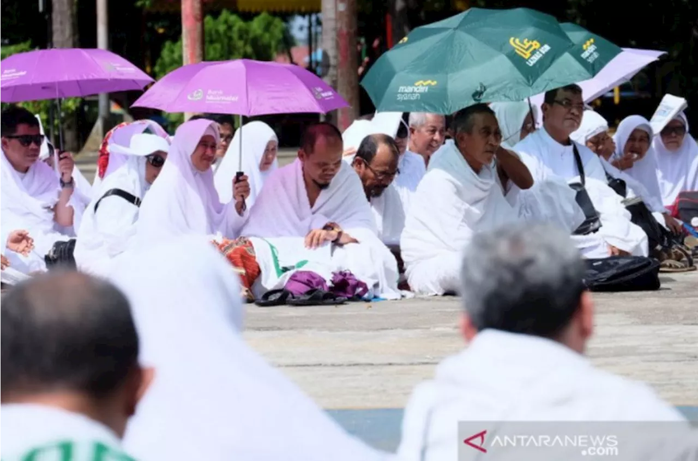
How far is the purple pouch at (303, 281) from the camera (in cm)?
1703.1
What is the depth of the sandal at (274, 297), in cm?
1704.7
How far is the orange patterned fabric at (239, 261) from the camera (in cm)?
1704.7
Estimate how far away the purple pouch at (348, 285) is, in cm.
1718.7
